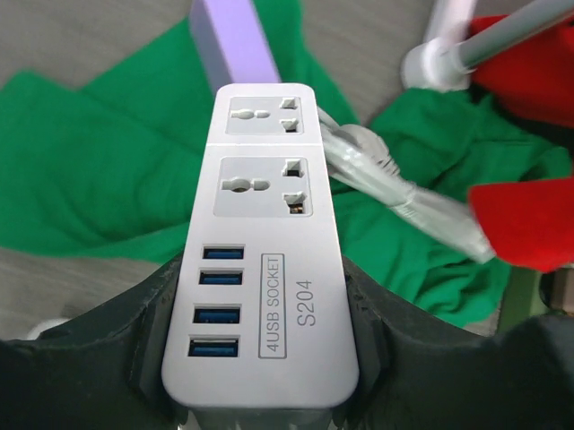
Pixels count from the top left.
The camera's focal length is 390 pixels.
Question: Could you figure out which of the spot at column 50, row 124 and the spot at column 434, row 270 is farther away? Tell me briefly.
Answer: The spot at column 434, row 270.

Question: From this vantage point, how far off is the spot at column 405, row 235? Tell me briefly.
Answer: About 0.296 m from the camera.

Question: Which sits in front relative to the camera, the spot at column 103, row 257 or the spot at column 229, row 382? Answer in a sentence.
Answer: The spot at column 229, row 382 is closer to the camera.

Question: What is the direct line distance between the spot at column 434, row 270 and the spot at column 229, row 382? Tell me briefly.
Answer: ~0.259 m

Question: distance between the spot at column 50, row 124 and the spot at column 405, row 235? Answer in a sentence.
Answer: I get 0.256 m.

